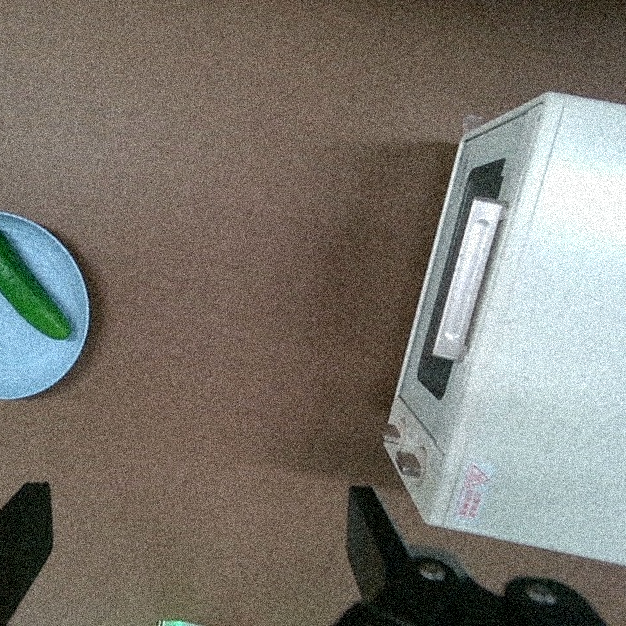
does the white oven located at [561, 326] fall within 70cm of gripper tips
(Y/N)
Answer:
Y
